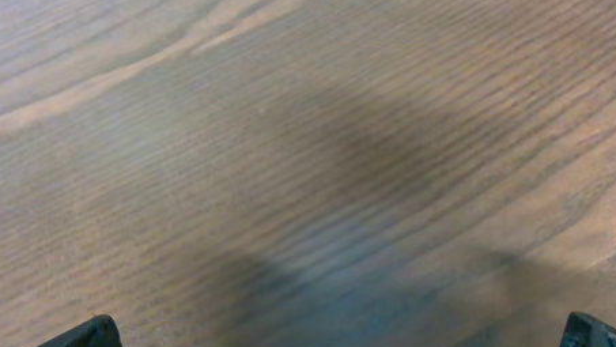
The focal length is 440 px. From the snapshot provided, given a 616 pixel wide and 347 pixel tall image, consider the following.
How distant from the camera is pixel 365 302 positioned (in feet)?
0.482

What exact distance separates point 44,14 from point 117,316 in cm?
21.2

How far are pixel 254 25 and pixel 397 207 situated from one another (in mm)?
131

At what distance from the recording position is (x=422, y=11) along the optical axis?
0.217m

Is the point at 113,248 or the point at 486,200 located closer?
the point at 486,200

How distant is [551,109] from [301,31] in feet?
0.404

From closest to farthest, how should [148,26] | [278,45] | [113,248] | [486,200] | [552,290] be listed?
[552,290] → [486,200] → [113,248] → [278,45] → [148,26]

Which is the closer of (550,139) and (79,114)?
(550,139)

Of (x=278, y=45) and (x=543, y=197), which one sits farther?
(x=278, y=45)

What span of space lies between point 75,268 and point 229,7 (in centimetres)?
15.5

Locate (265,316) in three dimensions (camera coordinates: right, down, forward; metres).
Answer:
(-0.014, 0.050, 0.152)

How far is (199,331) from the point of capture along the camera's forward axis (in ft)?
0.505

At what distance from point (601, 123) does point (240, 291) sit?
0.497ft

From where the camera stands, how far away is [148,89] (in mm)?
226

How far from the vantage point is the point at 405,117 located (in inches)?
7.27

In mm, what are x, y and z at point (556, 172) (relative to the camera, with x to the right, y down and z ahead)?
(92, -1, 157)

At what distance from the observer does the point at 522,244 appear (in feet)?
0.478

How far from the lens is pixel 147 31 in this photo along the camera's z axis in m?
0.252

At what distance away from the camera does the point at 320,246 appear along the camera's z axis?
6.35 inches

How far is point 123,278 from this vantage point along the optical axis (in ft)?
0.563

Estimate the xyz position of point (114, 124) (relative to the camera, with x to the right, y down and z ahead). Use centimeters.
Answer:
(-9.2, -2.3, 21.8)

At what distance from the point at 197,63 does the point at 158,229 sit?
0.092 meters

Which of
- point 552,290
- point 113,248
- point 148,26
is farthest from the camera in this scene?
point 148,26
